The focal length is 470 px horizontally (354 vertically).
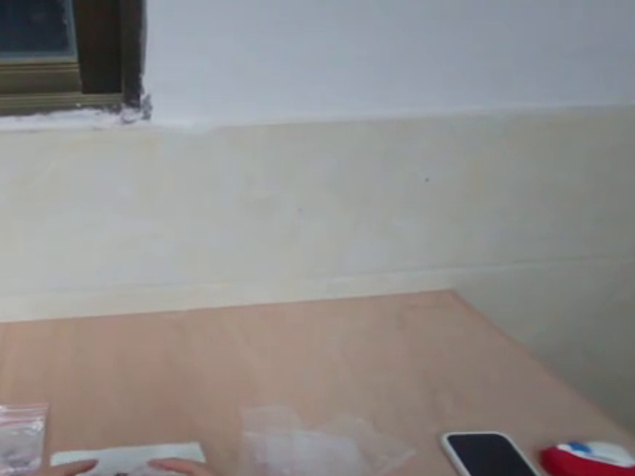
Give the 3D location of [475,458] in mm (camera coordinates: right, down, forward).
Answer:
(169, 316, 557)

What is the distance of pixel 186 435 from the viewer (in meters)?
0.494

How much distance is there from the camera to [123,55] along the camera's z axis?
1.623ft

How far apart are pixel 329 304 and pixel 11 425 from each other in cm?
56.3

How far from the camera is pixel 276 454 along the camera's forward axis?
495 millimetres

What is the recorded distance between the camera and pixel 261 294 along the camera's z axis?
0.790 m

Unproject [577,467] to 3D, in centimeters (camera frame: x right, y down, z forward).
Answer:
(26.2, 32.0, 57.2)

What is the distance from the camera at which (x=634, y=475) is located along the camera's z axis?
57.5 centimetres

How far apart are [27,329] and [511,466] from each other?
0.642 metres

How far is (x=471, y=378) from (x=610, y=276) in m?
0.349

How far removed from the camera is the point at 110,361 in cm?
59.0

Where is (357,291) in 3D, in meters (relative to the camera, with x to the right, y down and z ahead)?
(0.065, 0.120, 0.868)

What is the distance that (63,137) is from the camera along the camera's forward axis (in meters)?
0.503

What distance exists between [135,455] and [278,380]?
0.235 m

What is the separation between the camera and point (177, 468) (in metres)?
0.345

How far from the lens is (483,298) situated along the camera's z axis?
0.944 metres
